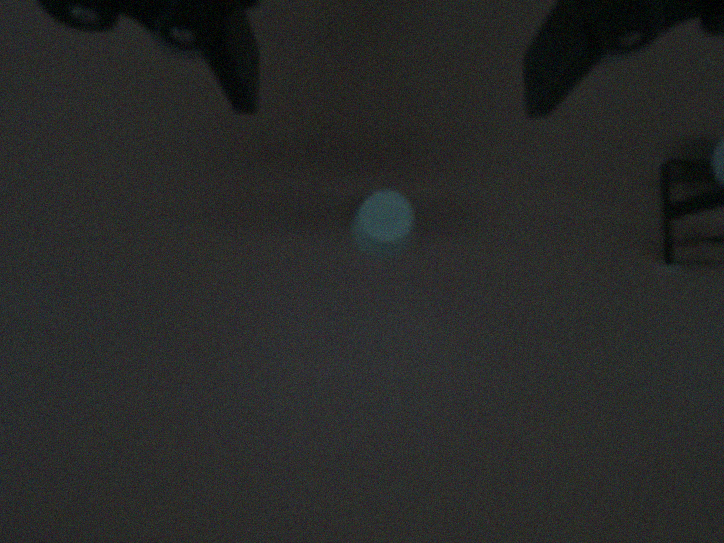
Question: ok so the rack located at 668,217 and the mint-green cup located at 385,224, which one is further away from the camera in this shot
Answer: rack

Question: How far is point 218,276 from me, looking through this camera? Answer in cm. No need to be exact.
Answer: 56

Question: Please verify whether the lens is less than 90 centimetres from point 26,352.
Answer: Yep

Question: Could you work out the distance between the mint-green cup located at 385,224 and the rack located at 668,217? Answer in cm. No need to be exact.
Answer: 37

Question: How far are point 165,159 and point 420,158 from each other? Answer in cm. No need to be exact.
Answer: 32

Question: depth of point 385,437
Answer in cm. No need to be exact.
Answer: 55

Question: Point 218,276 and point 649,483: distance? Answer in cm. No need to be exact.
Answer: 58

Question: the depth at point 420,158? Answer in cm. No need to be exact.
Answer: 58

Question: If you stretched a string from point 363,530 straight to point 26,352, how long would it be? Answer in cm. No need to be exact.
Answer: 46

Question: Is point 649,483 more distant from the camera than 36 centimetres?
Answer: Yep

